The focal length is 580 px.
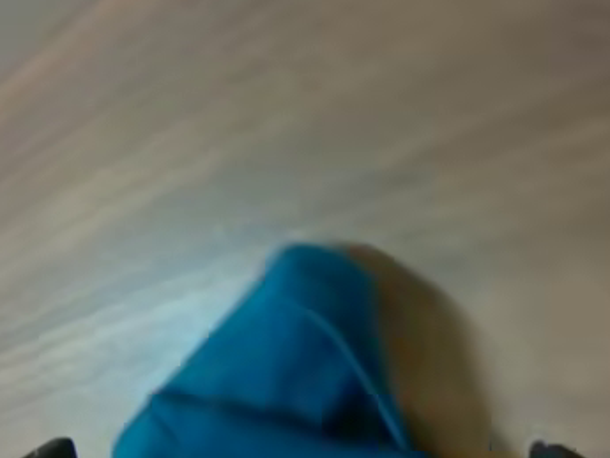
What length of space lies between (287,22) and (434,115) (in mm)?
109

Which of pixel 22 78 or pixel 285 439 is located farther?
pixel 22 78

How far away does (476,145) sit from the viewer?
23.3 cm

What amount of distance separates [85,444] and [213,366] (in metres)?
0.135

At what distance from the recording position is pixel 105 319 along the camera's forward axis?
1.133 feet

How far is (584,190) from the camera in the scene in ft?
0.675

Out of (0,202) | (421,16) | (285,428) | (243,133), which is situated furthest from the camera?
(0,202)

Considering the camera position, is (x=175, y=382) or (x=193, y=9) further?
(x=193, y=9)

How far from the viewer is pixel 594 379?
19.0cm

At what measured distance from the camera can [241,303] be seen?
264 mm

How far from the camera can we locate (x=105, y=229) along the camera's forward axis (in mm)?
364

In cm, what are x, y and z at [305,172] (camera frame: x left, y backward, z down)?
(0.0, -28.1, -2.7)

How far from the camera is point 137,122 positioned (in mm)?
367

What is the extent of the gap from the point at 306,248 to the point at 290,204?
0.099ft

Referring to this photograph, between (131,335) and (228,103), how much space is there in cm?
14.3

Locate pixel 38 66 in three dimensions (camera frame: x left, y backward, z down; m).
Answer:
(0.208, -0.455, -0.126)

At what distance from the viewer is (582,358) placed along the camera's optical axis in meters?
0.194

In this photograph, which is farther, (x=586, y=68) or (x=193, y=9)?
(x=193, y=9)

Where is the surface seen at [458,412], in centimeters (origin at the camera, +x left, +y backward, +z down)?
(-5.9, -21.4, 7.0)

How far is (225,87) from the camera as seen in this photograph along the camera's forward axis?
32.7 cm

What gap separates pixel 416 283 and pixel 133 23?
0.275 metres

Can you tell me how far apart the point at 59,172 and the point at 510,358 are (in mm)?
329

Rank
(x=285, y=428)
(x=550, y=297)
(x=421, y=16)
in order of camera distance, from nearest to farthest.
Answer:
(x=550, y=297), (x=285, y=428), (x=421, y=16)
